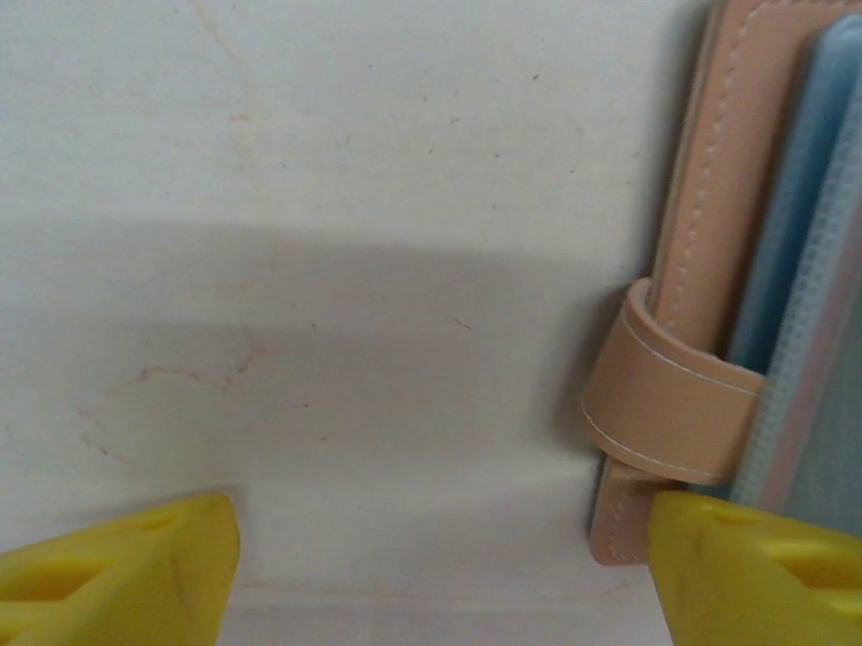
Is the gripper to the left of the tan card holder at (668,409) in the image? yes
